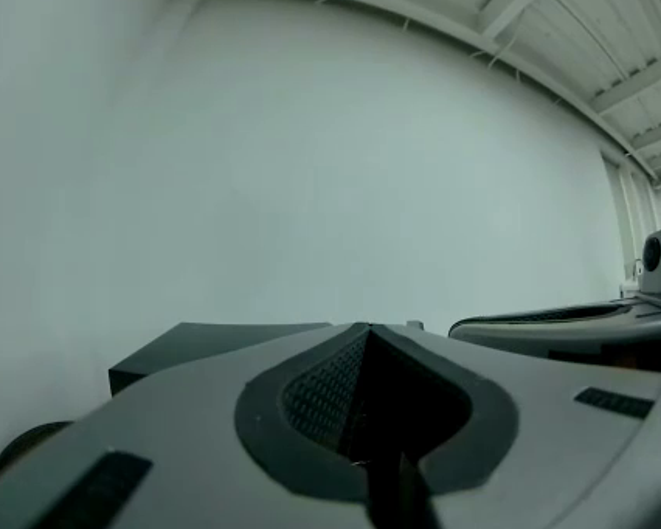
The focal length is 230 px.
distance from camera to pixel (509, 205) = 41.9 in.
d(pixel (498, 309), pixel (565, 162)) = 58.9 in.
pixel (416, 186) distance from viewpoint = 38.3 in.
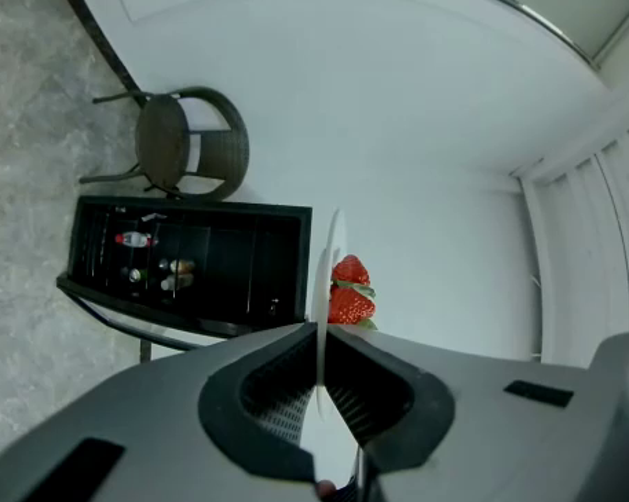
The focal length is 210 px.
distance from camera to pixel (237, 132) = 38.1 in.
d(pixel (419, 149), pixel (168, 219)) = 55.9 in.
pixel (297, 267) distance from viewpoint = 24.3 in.
